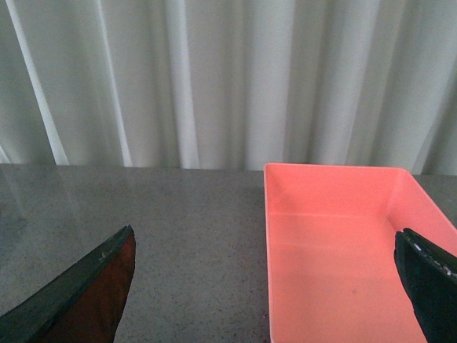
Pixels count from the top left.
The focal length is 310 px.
how far should the hand go to the side and up or down to be in front of the tray located at (338, 296)
Use a full sentence.
To line the gripper up with the tray located at (338, 296), it should move 134 mm to the right and 299 mm down.
Along the approach axis, how far is the tray located at (338, 296) ahead of the jaws? Use a full sentence.
The fingertips would draw level with the tray located at (338, 296) after a forward move of 205 mm.
